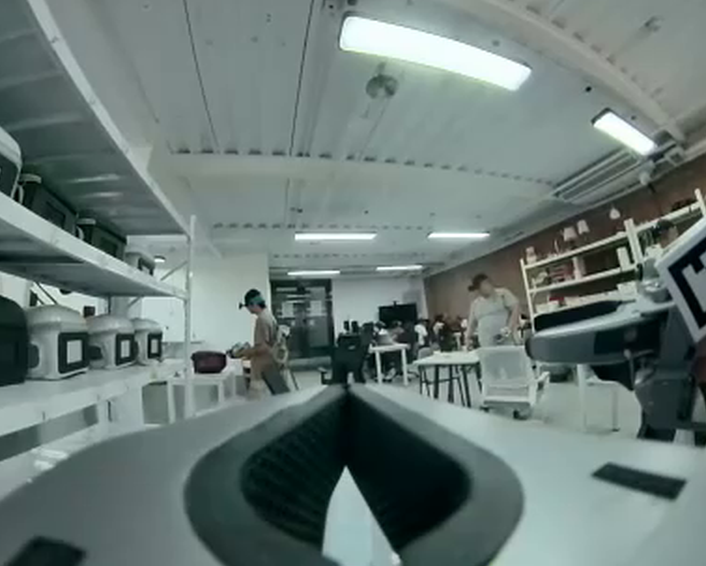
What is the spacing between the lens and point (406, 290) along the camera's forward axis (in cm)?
613.1

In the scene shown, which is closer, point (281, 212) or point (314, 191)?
point (314, 191)

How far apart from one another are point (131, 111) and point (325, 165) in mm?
1790

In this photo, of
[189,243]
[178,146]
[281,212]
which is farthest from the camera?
[281,212]

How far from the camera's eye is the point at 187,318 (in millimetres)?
1641

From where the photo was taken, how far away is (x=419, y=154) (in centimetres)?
275.7

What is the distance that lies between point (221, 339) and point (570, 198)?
20.616ft

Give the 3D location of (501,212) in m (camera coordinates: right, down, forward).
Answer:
(2.606, -1.192, 4.510)

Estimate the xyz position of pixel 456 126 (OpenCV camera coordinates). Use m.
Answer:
(0.987, -1.445, 2.305)

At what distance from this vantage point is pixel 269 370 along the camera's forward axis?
1731mm

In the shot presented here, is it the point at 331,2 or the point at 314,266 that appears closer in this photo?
the point at 331,2

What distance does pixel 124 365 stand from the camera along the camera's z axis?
1081 mm

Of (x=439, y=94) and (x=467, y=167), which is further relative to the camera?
(x=467, y=167)

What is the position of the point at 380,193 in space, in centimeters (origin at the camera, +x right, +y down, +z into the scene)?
(36.2, -117.3, 355.6)

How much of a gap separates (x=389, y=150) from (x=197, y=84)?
1.870m

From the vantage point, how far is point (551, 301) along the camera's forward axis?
4.054 m

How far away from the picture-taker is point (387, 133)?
237.9 cm

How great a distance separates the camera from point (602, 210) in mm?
3545

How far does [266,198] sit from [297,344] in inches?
129.52

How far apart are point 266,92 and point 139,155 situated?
3.668ft

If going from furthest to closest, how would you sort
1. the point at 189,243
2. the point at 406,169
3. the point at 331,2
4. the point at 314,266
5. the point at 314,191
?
the point at 314,266 > the point at 314,191 > the point at 406,169 > the point at 189,243 > the point at 331,2

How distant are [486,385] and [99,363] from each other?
106.98 inches

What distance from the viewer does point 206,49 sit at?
1.270 meters
